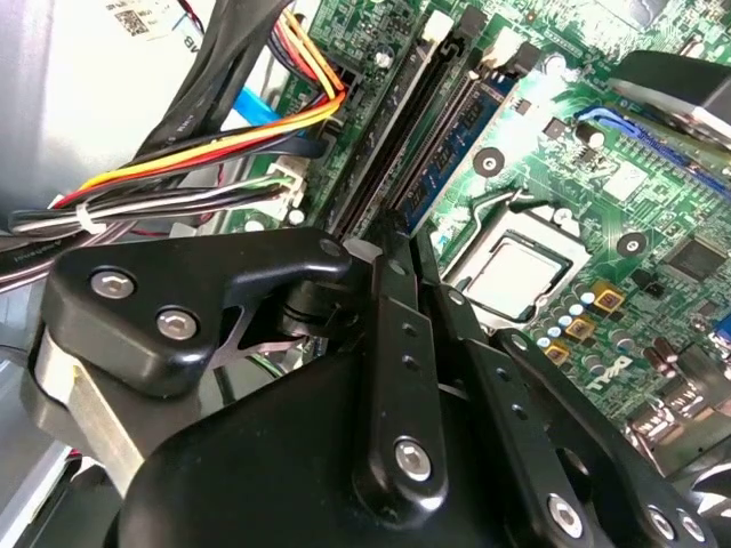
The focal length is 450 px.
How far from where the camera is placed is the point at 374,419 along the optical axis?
71mm

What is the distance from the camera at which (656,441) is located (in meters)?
0.246

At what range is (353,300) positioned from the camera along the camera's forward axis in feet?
0.378

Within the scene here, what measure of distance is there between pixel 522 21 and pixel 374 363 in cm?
12.9

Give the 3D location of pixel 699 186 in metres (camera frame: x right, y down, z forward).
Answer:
(0.133, -0.033, 0.177)

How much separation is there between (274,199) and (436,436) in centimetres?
10.4

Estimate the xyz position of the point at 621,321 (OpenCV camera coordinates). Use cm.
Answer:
(12.3, 2.4, 21.4)

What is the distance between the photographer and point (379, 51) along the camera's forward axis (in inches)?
5.69

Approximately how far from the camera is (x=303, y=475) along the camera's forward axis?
0.064 metres

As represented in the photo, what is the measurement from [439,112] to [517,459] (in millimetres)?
123

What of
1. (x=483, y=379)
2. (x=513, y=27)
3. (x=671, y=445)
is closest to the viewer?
(x=483, y=379)

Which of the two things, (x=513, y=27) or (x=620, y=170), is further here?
(x=620, y=170)

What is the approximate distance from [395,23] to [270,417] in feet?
0.439

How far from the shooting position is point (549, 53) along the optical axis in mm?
153

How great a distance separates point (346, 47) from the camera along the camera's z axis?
0.504 feet

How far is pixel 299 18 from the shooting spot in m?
0.151

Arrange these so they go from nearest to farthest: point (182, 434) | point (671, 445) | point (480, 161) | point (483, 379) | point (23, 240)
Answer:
point (182, 434) < point (483, 379) < point (23, 240) < point (480, 161) < point (671, 445)

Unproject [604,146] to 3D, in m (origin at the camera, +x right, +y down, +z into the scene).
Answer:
(0.091, -0.047, 0.170)

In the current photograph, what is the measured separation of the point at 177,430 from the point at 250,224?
12.2 centimetres

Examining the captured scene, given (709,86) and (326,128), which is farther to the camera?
(326,128)

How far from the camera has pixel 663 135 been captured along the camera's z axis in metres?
0.124

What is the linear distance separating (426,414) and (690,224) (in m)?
0.172

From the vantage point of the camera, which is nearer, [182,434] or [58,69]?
[182,434]
